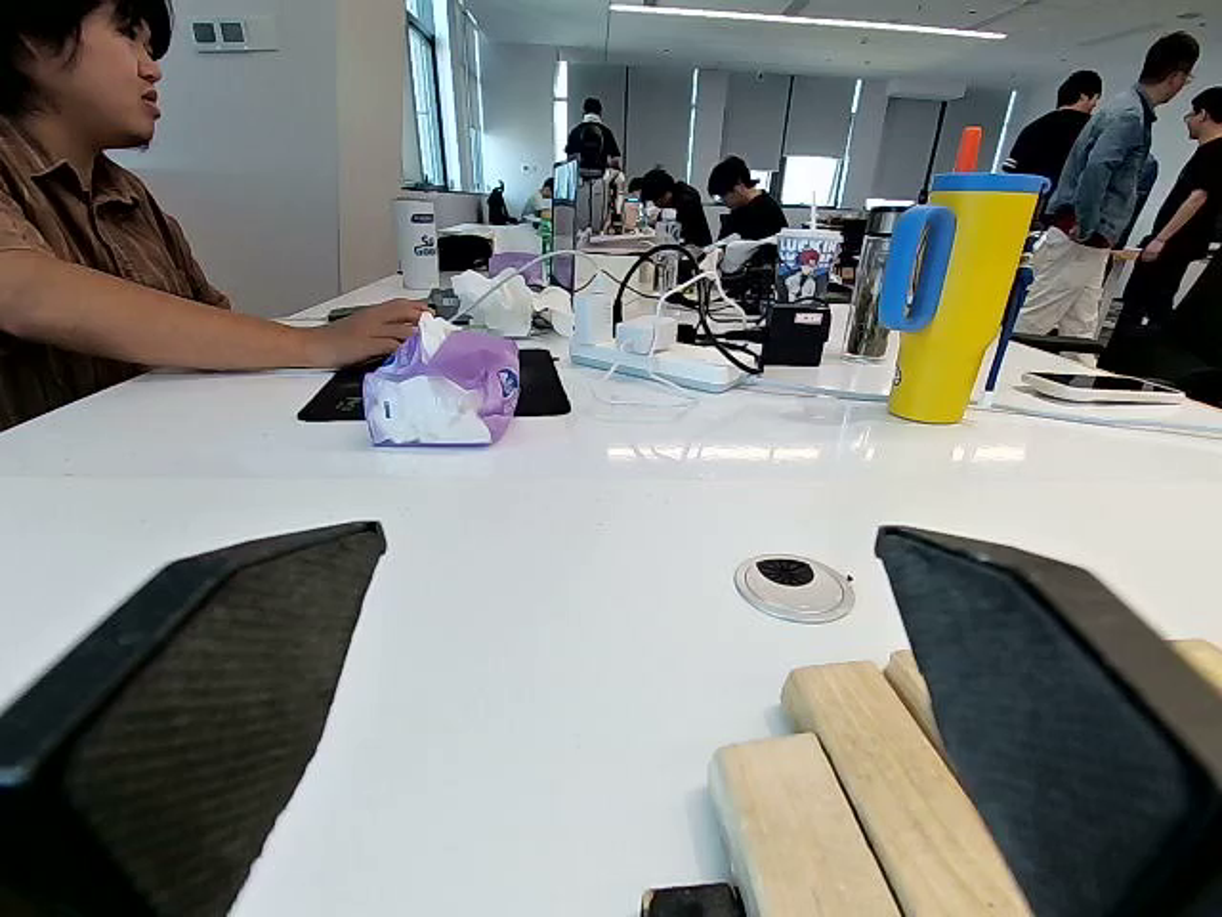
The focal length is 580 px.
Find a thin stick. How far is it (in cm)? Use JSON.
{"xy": [795, 841], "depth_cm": 15.7}
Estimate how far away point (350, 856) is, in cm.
17.2
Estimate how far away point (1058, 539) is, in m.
0.36
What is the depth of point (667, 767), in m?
0.20
